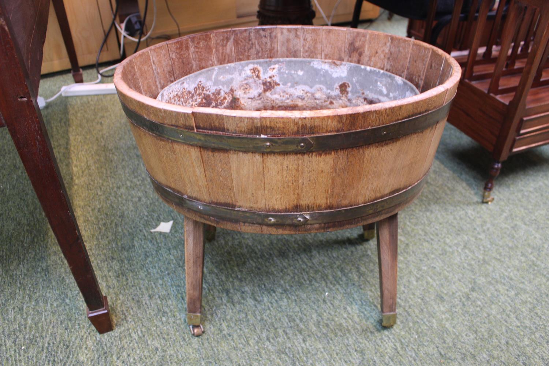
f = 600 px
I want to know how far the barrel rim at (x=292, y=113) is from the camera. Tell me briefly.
The z-distance from the camera to the barrel rim at (x=292, y=113) is 87.0 cm.
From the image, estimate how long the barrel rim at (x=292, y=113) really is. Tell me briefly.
The span of the barrel rim at (x=292, y=113) along its longest direction is 52.0 cm.
